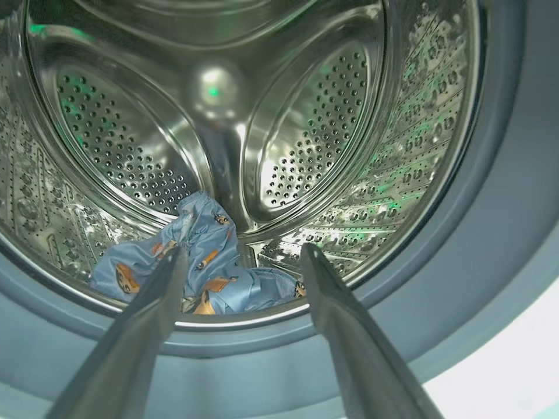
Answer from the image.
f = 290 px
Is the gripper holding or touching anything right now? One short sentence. The gripper doesn't appear to be holding anything; its fingers are open.
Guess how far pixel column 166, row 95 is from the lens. Approx. 35 centimetres
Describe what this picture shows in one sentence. A gripper with two dark fingers reaches toward a light blue patterned cloth lying at the bottom of a metal washing machine drum.
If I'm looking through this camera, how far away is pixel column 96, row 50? Approx. 31 centimetres
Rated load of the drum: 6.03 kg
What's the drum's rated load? 6.03 kg
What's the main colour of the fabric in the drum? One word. Blue
